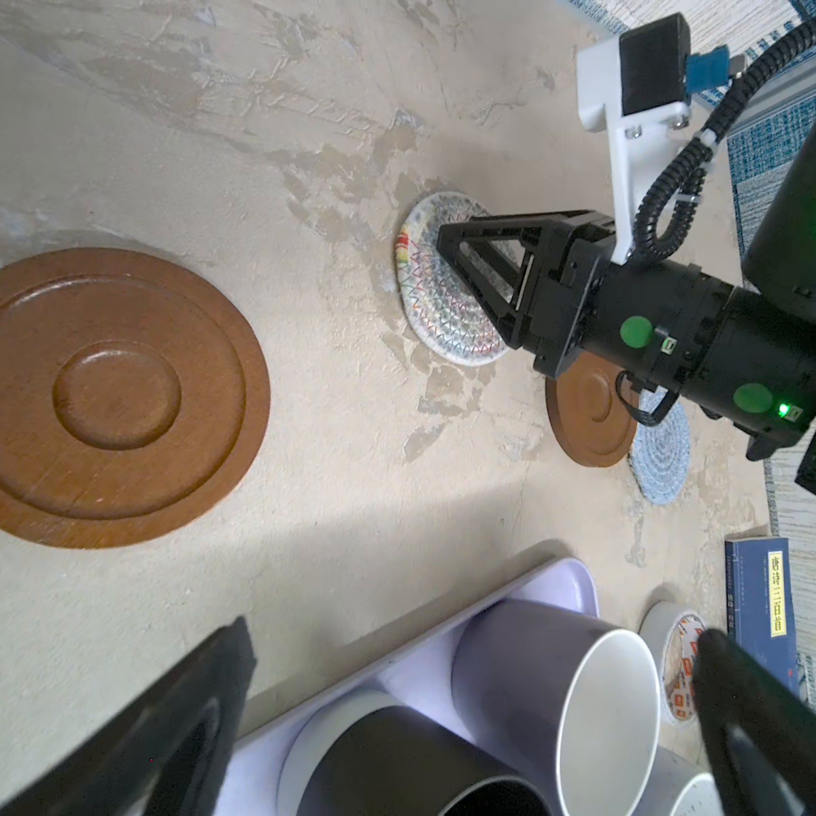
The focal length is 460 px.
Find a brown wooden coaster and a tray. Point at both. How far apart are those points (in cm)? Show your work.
Brown wooden coaster: pixel (90, 392), depth ≈ 17.7 cm
Tray: pixel (411, 672), depth ≈ 25.6 cm
Gap across the image ≈ 18.6 cm
Depth gap = 25.6 − 17.7 = 7.9 cm
Distance = √(gap across the image² + depth gap²) = √(18.6² + 7.9²) = 20.2 cm
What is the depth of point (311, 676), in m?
0.225
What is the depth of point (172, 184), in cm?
20.5
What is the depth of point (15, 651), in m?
0.163
